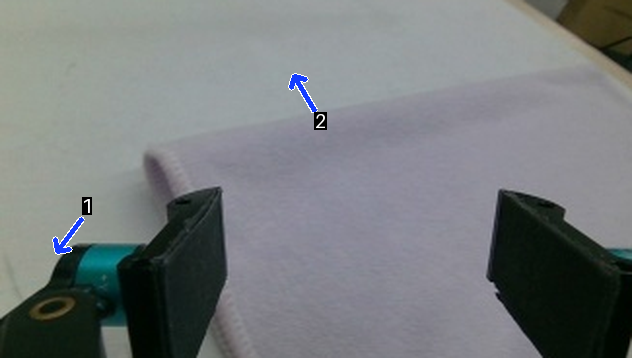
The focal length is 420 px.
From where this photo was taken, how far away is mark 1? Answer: Roughly 5.6 in from the viewpoint.
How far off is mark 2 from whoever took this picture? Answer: Somewhere near 9.9 in.
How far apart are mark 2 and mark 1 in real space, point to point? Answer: Somewhere around 6.2 in.
